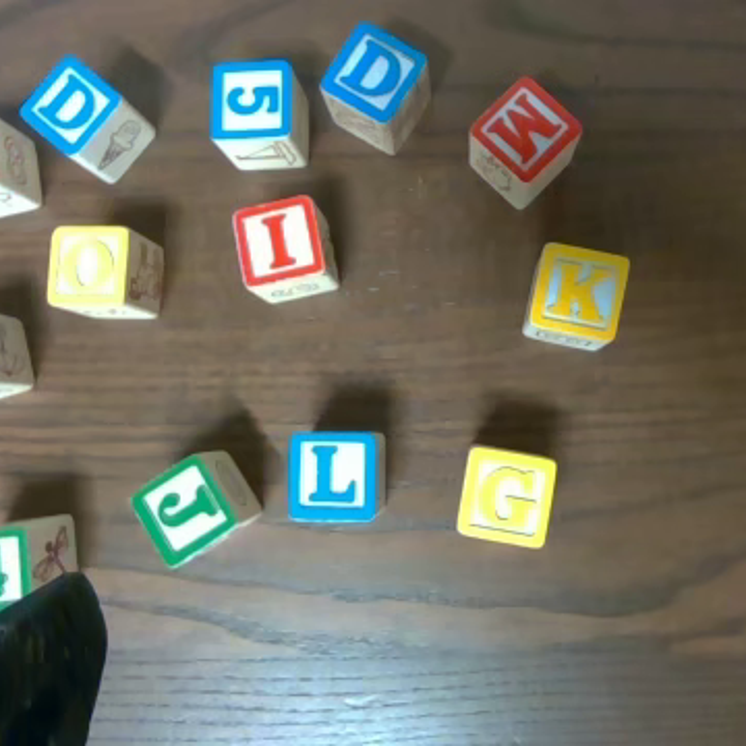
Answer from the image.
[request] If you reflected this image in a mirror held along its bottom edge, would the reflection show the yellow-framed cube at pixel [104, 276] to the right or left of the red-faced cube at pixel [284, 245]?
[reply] left
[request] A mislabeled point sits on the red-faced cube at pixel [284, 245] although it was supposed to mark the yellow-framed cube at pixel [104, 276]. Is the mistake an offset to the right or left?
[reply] right
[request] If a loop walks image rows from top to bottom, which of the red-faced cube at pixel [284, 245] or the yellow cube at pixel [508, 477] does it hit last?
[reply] the yellow cube
